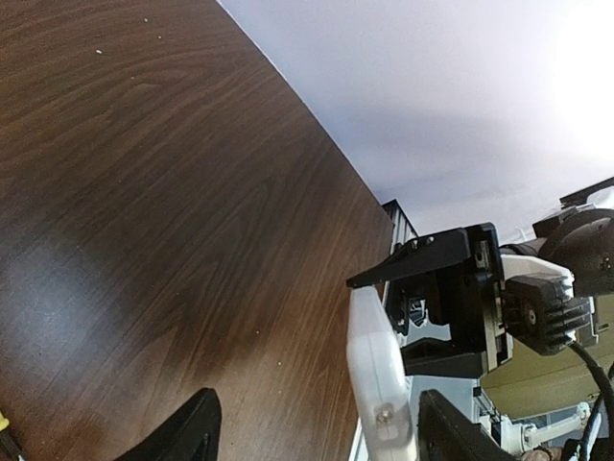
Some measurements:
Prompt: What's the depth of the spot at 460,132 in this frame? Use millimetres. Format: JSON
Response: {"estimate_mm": 581}

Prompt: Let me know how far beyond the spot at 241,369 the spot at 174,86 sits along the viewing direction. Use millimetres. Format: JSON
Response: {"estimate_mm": 56}

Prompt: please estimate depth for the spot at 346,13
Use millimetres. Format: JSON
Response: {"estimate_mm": 485}

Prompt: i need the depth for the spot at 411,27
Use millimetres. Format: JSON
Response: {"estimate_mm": 476}

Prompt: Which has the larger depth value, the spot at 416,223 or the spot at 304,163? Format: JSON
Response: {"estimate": "spot at 416,223"}

